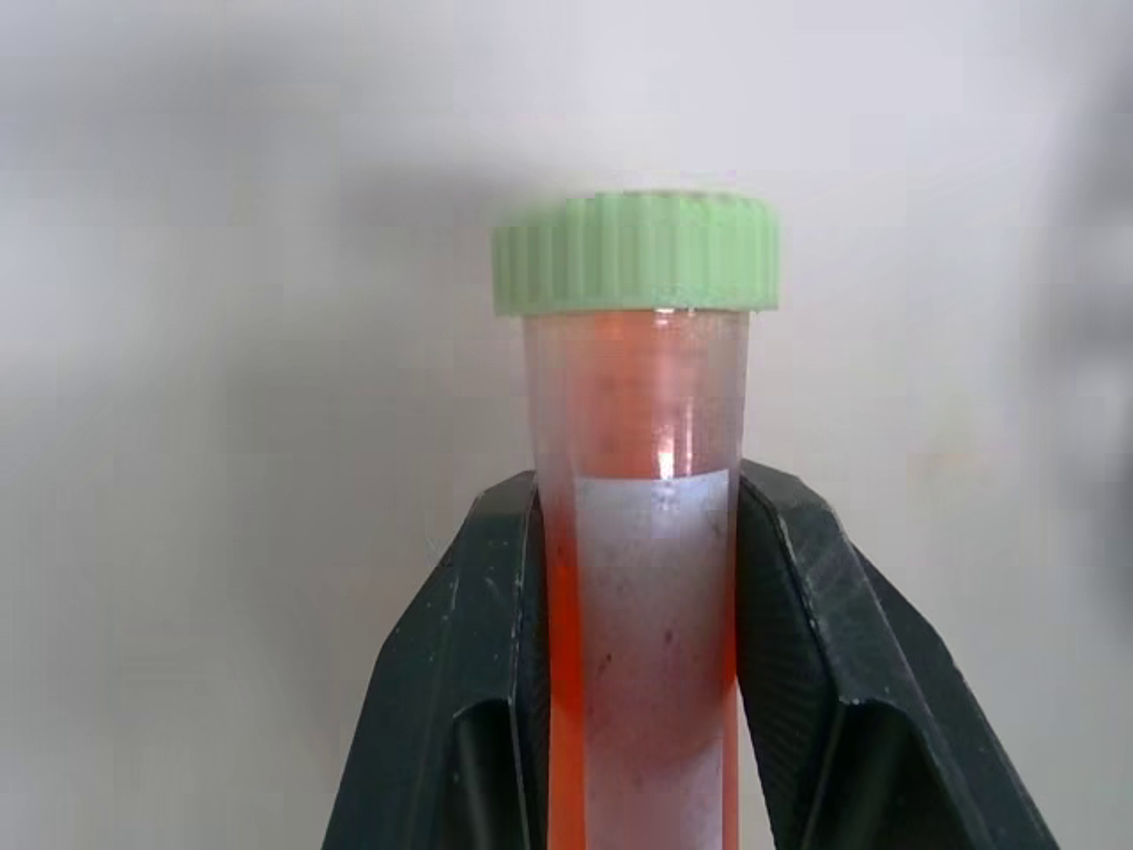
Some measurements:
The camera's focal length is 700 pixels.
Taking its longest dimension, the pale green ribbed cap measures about 1.2 inches.
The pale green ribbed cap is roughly 0.4 inches across.
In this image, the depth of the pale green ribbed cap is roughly 2.7 inches.
